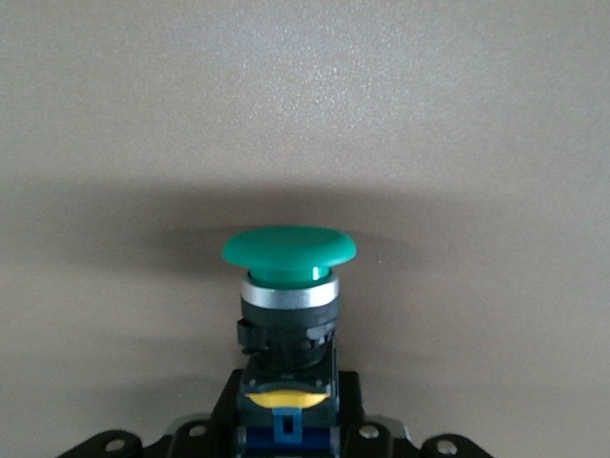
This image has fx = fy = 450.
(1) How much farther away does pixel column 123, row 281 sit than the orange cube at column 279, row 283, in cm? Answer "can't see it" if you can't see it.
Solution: can't see it
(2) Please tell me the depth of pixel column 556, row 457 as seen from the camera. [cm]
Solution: It's about 16.2 cm away.
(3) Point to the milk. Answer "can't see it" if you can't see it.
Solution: can't see it
